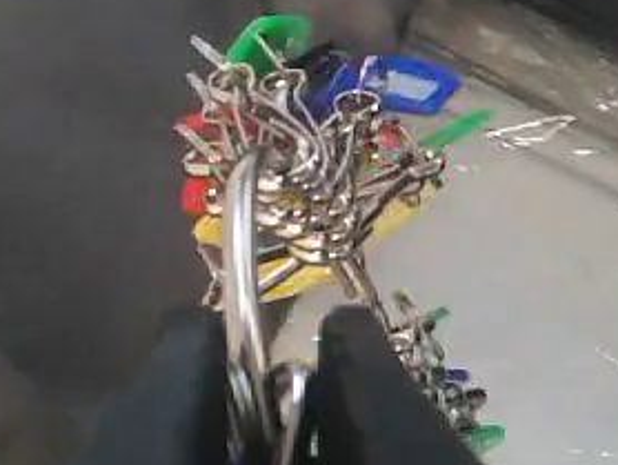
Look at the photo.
Q1. what depth is point (110, 279) at
Reply in plain English.
A1. Close to 35.7 centimeters.

Q2. So is point (52, 156) further from the camera than 20 centimeters, would you say? True or false?
A2. True.

Q3. How far would I have to move to get from point (158, 5) to point (136, 317) in a straight line? Reply in plain English.
A3. My estimate is 10.9 centimeters.

Q4. Tell me how far into the scene point (136, 317) sits, measured from the camera. Reply in plain English.
A4. The camera is 35.3 centimeters from point (136, 317).

